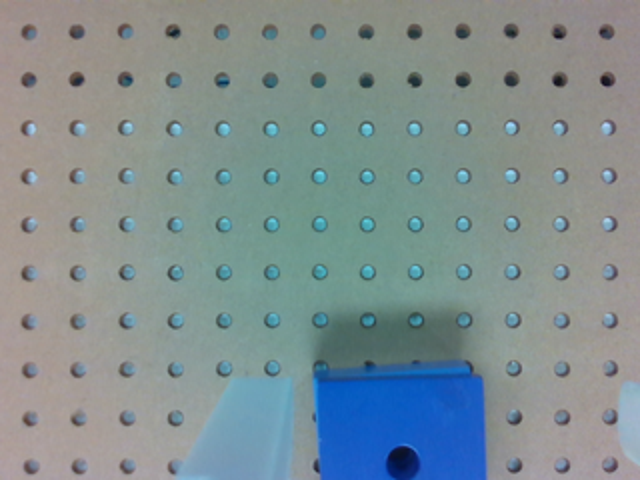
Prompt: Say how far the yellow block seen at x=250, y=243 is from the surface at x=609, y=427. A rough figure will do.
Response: not in the image

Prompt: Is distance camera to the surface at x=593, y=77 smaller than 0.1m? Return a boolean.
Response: false

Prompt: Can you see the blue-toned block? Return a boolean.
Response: true

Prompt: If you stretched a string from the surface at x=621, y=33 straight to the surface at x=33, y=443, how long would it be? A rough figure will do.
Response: approx. 0.38m

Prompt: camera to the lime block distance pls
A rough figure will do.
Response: no lime block in view

